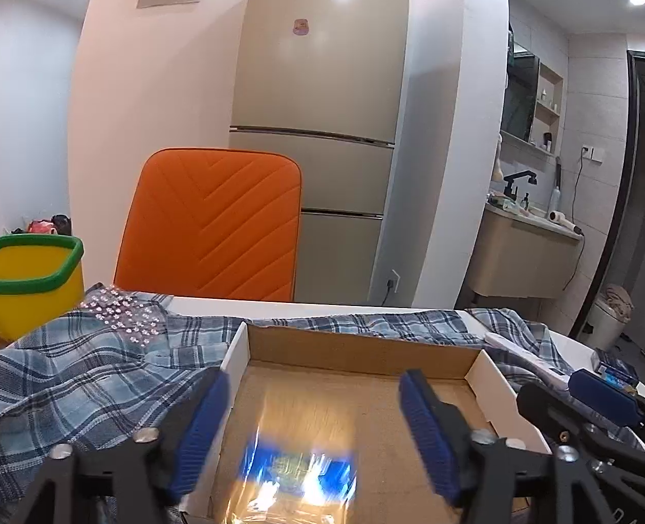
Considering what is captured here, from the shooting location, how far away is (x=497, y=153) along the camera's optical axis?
112.5 centimetres

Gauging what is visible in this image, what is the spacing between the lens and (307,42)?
2.569 feet

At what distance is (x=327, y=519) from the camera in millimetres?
131

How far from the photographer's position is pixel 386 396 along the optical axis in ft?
0.840

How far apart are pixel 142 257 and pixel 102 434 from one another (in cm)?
48.2

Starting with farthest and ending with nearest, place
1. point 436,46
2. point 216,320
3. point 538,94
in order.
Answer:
point 538,94, point 436,46, point 216,320

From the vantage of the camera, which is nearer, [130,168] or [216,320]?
[216,320]

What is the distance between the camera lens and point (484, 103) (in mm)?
1012

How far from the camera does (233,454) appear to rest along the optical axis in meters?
0.176

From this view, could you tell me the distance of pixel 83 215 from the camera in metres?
1.274

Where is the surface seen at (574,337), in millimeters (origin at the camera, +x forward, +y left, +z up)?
(1490, -1618, -435)

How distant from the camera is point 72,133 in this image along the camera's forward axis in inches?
43.27

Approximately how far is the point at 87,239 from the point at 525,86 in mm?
2593

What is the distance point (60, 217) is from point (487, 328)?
3.072 metres

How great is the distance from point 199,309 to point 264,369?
0.130 m

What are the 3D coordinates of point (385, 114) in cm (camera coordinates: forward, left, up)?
(91.3, -20.2, 47.1)

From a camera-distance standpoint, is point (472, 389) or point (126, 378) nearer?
point (126, 378)

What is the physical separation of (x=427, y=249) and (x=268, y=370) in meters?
1.064

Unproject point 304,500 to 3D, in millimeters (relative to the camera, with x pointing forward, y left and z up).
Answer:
(144, 9, -138)

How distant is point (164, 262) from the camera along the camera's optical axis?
55.3cm

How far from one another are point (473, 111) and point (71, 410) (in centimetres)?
134.5

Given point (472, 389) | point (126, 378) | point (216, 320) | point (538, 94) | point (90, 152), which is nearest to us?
point (126, 378)

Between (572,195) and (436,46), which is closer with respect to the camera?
(436,46)
